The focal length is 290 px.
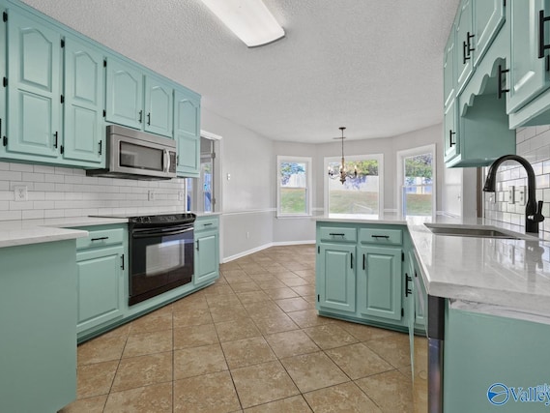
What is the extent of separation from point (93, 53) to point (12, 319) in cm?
223

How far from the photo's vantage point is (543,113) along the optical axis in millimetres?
964

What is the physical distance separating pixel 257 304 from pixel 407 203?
14.3 ft

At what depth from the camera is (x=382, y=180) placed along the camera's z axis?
6.53 metres

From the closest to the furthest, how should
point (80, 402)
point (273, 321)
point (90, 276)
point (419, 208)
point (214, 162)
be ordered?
point (80, 402) → point (90, 276) → point (273, 321) → point (214, 162) → point (419, 208)

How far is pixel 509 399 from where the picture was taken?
2.14 ft

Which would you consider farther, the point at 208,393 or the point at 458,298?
the point at 208,393

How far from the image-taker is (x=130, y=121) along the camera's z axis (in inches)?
108

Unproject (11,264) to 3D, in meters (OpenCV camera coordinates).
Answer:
(-1.12, 0.25, 1.17)

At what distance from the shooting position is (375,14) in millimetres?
2153

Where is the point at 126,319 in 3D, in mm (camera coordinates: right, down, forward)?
(-1298, 983, 2455)

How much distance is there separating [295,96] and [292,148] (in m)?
3.03

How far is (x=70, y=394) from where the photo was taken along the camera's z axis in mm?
1396

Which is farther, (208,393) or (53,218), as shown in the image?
(53,218)

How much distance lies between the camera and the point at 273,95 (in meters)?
3.78

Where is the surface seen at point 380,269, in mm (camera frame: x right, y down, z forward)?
(852, 511, 2403)

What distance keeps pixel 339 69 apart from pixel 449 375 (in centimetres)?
296

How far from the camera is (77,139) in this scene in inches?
91.2

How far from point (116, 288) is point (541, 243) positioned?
2.72m

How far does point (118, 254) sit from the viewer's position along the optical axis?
7.73 ft

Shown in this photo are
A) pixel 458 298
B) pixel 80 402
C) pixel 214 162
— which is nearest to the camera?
pixel 458 298

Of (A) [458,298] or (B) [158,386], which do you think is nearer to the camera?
(A) [458,298]

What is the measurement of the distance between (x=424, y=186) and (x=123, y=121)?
5280 mm
